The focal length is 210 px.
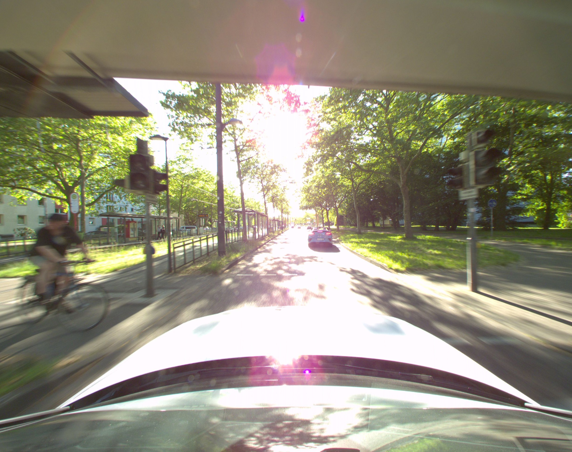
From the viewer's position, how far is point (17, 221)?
2920 centimetres

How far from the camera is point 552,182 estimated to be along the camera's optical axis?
21.9 meters

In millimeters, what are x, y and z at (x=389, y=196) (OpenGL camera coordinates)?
(14489, 4110, -31225)

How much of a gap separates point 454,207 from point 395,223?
14.2m

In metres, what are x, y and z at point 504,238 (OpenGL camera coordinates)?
(13.95, -0.91, -13.94)

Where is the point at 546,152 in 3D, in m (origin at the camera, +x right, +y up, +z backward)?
(18.80, 5.24, -15.66)

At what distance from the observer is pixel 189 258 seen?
9.51m

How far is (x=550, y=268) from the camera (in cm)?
654

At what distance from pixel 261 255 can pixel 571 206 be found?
97.0 feet

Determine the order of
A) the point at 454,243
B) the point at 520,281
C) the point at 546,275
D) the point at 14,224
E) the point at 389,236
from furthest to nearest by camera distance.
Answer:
the point at 14,224 → the point at 389,236 → the point at 454,243 → the point at 546,275 → the point at 520,281

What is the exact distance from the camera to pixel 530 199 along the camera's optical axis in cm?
2372

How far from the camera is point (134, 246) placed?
42.6 ft

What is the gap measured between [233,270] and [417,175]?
28873mm

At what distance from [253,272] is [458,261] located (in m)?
7.24

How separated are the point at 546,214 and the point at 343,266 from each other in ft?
94.9

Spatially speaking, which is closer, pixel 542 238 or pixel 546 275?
pixel 546 275

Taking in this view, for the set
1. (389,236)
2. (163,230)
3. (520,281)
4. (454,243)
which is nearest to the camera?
(520,281)

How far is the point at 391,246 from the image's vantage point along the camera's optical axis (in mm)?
11924

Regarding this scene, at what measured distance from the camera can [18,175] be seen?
18717 mm

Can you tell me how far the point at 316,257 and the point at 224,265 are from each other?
4.75 metres

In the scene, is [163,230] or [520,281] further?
[163,230]

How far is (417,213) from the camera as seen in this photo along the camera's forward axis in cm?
2969

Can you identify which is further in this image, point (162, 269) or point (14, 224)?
point (14, 224)
